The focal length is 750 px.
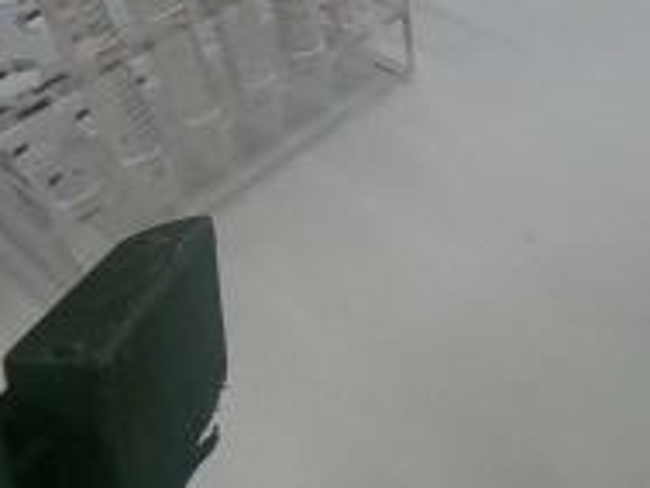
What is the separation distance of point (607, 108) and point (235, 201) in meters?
0.140

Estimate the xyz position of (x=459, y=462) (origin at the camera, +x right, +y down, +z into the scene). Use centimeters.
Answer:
(3.4, 5.5, 18.4)

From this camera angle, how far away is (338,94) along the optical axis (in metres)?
0.298

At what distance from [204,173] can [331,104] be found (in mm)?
61

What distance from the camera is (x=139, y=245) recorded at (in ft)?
0.317

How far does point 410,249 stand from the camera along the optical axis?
0.783ft

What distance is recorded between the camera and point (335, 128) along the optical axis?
28.9cm

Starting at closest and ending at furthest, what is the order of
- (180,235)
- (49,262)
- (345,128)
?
1. (180,235)
2. (49,262)
3. (345,128)

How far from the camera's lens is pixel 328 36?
0.908ft

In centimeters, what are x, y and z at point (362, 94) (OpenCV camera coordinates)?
(1.6, -5.9, 29.8)

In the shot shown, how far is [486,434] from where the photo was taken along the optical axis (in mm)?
188

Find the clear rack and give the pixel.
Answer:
(12, 80)

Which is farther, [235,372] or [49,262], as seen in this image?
[49,262]

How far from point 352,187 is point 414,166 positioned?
0.077 ft

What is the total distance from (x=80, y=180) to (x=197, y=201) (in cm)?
4.9

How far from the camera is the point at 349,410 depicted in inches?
7.92

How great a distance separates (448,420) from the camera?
0.633 feet

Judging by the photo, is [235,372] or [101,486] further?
[235,372]
